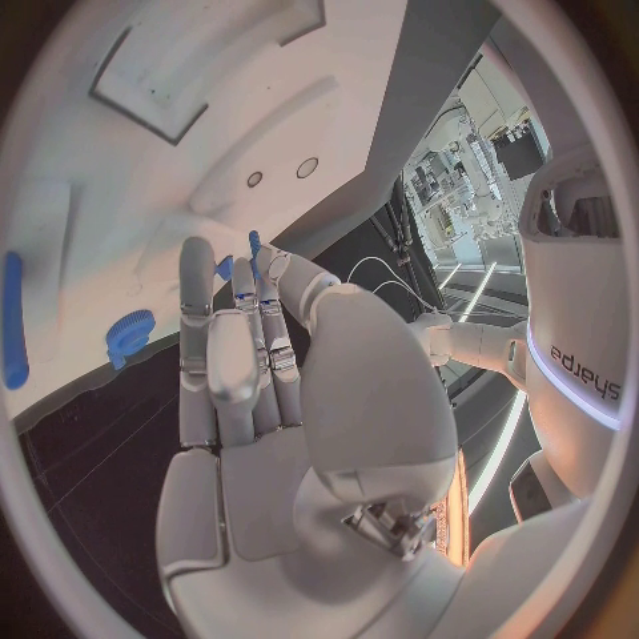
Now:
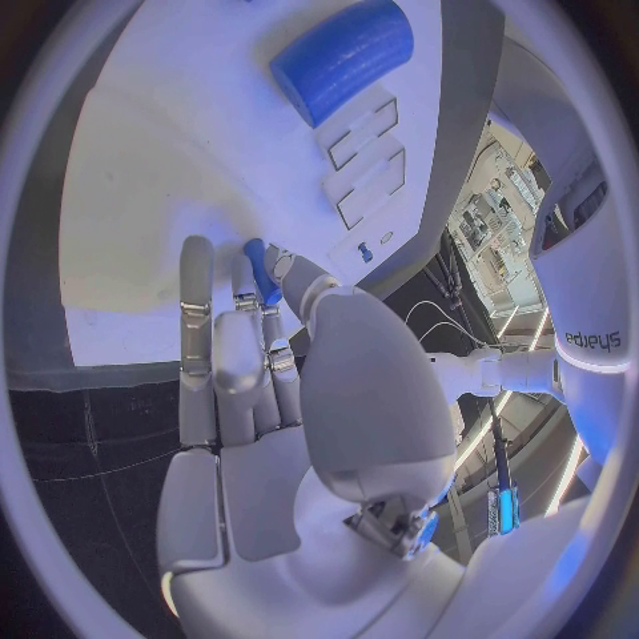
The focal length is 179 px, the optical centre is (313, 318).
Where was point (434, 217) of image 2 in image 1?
[391, 154]
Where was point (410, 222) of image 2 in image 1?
[354, 151]
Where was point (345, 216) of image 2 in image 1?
[146, 113]
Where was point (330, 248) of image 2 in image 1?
[188, 191]
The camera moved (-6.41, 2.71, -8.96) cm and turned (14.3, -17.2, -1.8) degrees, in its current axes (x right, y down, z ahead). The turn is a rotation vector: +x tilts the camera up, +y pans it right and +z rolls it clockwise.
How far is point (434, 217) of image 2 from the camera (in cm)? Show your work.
Same point in image 1: (391, 154)
Lens distortion: too large to triangulate
Estimated depth ≈ 29.3 cm
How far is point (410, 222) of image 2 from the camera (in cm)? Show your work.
Same point in image 1: (354, 151)
Lens distortion: too large to triangulate
Estimated depth ≈ 25.5 cm
